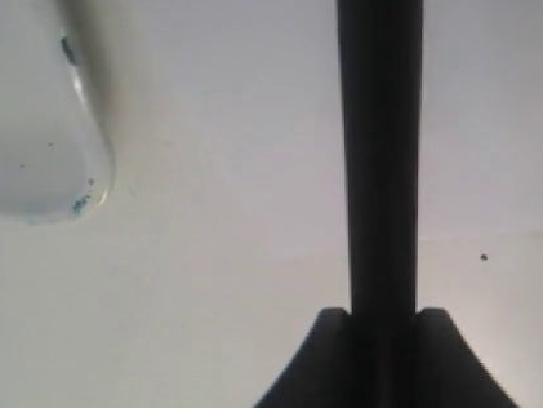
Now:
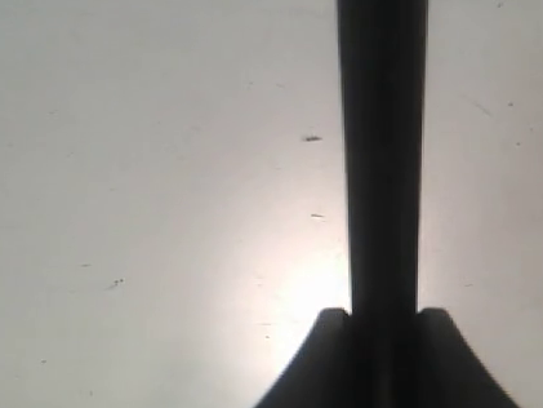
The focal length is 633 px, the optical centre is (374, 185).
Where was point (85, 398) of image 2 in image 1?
out of view
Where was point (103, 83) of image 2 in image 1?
[246, 344]
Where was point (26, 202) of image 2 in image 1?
out of view
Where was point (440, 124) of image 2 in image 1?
[538, 365]
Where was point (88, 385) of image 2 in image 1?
out of view
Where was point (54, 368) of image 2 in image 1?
out of view
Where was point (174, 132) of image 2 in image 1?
hidden
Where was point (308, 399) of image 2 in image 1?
on the gripper
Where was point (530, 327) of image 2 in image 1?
out of view
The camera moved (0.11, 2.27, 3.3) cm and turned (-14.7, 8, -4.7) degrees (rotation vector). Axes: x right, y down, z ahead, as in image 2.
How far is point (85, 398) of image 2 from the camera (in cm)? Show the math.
Match in image 1: out of view, so can't triangulate
Estimated depth ≈ 43.4 cm
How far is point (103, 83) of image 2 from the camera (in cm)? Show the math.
Match in image 1: (246, 344)
Lens distortion: small
Corrected for the turn = (246, 344) rotated by (14.7, -8, 4.7) degrees = (149, 167)
Parallax in y = 167 − 83 = 84 px
Pixels from centre = 167 − 185 = -18 px
Depth = (focal length × move down − pixels from centre × move ahead) / parallax = (633 × 2.27 − (-18) × 3.3) / 84 = (1436.91 − (-59.4)) / 84 = 1496.31 / 84 = 17.8 cm
